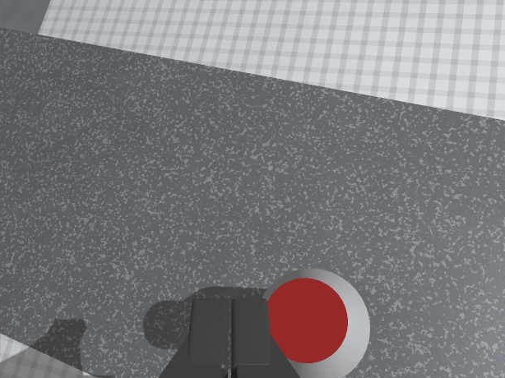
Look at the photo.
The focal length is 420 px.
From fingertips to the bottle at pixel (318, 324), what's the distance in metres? 0.064
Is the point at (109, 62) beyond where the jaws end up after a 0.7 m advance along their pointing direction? no
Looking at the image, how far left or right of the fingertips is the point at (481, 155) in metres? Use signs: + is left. -0.167
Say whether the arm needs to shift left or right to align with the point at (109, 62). left
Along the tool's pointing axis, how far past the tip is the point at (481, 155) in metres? 0.189
